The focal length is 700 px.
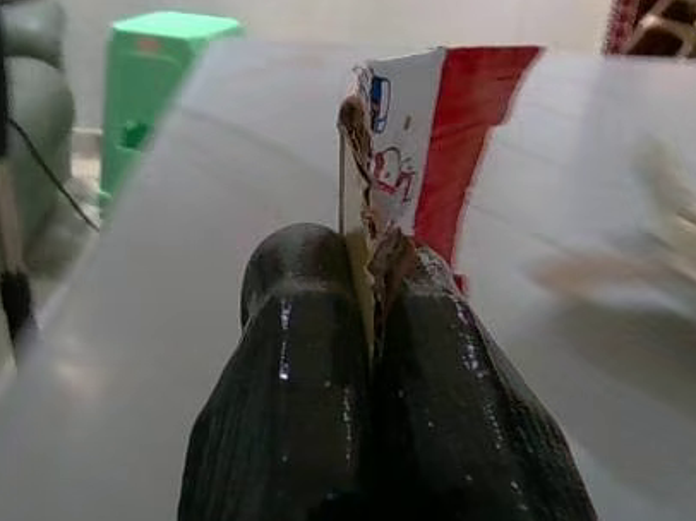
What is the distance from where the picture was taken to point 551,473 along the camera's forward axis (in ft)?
0.21

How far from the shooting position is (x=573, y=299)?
1.117ft

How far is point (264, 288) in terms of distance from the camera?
8.3 cm

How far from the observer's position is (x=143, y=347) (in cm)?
29.0

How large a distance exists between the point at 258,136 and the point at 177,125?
0.213 feet

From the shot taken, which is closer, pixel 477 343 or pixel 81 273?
pixel 477 343

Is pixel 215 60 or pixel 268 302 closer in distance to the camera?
pixel 268 302

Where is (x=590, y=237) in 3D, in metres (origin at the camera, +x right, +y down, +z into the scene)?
(0.137, -0.014, 0.406)

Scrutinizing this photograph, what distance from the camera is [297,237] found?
0.09 metres

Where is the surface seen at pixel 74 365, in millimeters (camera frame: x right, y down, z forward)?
(-110, 42, 276)

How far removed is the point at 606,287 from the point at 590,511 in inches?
12.07

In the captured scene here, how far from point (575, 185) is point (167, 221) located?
0.27 meters

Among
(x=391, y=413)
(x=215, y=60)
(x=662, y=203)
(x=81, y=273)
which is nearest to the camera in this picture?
(x=391, y=413)

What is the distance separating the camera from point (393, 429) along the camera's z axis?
0.07 metres

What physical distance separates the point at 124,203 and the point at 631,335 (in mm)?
283

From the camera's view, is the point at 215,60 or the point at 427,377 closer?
the point at 427,377

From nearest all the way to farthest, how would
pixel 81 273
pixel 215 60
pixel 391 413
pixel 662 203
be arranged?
pixel 391 413
pixel 81 273
pixel 662 203
pixel 215 60

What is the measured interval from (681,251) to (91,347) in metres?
0.30

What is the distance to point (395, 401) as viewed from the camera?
6.8cm

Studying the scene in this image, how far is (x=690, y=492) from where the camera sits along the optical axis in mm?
245

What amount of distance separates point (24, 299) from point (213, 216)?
1.801 ft

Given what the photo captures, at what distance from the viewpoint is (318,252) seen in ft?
0.29

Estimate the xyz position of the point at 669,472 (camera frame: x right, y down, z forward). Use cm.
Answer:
(10.9, 7.2, 25.2)
